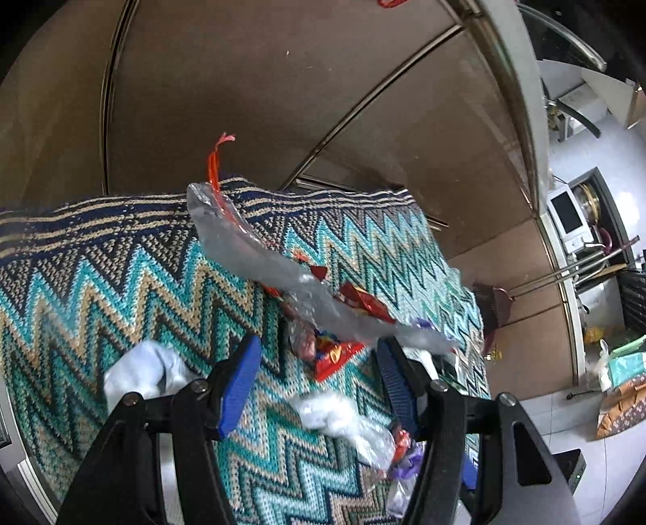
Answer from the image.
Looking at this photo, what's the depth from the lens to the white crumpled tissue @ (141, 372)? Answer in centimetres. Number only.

8.2

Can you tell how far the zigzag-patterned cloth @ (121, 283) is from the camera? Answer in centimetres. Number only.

12.8

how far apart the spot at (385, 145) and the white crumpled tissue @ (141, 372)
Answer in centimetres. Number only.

36.1

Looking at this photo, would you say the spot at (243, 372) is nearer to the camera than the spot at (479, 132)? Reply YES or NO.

YES

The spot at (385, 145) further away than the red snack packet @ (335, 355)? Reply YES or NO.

YES

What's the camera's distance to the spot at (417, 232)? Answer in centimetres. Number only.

40.8

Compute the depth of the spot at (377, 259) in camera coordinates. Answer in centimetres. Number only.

30.6

